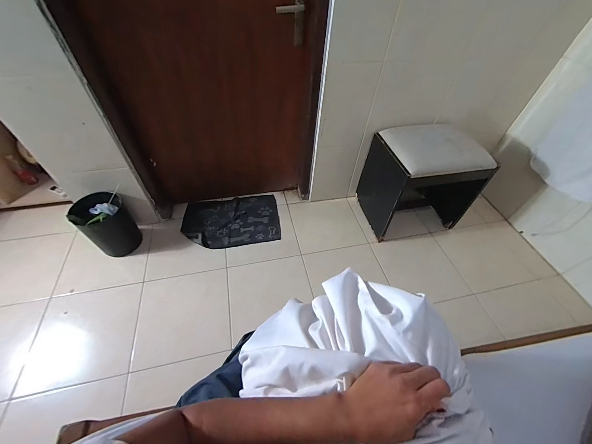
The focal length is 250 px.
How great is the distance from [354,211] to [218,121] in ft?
3.293

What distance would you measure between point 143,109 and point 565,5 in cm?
197.8

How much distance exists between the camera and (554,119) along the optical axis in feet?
4.334

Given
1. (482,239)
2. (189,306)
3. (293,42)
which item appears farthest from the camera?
(482,239)

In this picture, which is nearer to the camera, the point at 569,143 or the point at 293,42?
the point at 293,42

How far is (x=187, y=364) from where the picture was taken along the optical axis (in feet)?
3.594

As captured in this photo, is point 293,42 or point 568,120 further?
point 568,120

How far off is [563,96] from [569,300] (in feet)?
3.466

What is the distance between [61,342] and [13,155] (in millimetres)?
1013

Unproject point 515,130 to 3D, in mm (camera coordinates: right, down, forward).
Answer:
(1298, -543, 1502)

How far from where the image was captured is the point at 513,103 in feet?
4.789

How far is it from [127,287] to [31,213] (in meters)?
0.720

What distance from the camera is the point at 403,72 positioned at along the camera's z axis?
1.214 m

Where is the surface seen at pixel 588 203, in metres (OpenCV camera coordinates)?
(1.421, -0.091, 1.235)

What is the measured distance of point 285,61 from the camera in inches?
45.63

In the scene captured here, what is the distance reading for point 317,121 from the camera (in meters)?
1.248

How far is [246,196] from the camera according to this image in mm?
1684

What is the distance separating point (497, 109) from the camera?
4.933 ft

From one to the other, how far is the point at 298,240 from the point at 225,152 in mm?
712

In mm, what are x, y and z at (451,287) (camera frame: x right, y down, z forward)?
(844, 356, 1379)

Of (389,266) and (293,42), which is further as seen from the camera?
(389,266)

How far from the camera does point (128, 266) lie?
1348mm

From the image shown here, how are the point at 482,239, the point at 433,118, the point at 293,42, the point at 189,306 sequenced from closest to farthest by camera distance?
1. the point at 293,42
2. the point at 189,306
3. the point at 433,118
4. the point at 482,239
